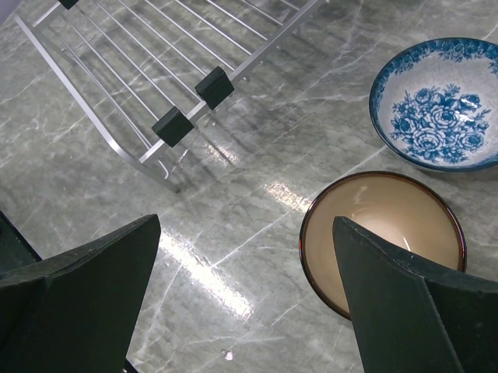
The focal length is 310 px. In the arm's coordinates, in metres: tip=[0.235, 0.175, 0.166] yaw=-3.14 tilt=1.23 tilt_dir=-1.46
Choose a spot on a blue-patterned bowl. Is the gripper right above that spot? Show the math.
Blue-patterned bowl: pixel (434, 93)
Going straight down, the gripper lands at: (298, 256)
Error right in the image: about 0.136 m
Error up in the image: about 0.143 m
Image right, in the arm's axes = (cos(yaw), sin(yaw)) = (cos(-3.14), sin(-3.14)) = (-1.000, -0.002)
Image up, in the arm's axes = (-sin(yaw), cos(yaw)) = (0.002, -1.000)
Move = error right * image right + error up * image up = 0.136 * (-1.000, -0.002) + 0.143 * (0.002, -1.000) = (-0.136, -0.143) m
Target = tip + move = (0.235, 0.175) + (-0.136, -0.143) = (0.099, 0.032) m
Length of the move = sqrt((-0.136)^2 + (-0.143)^2) = 0.197 m
Lined up (within 0.02 m)? 0.197 >= 0.02, so no
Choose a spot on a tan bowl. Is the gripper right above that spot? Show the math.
Tan bowl: pixel (394, 206)
Going straight down, the gripper lands at: (298, 256)
Error right in the image: about 0.085 m
Error up in the image: about 0.033 m
Image right, in the arm's axes = (cos(yaw), sin(yaw)) = (cos(-3.14), sin(-3.14)) = (-1.000, -0.002)
Image up, in the arm's axes = (-sin(yaw), cos(yaw)) = (0.002, -1.000)
Move = error right * image right + error up * image up = 0.085 * (-1.000, -0.002) + 0.033 * (0.002, -1.000) = (-0.085, -0.033) m
Target = tip + move = (0.235, 0.175) + (-0.085, -0.033) = (0.150, 0.142) m
Length of the move = sqrt((-0.085)^2 + (-0.033)^2) = 0.091 m
Lined up (within 0.02 m)? 0.091 >= 0.02, so no
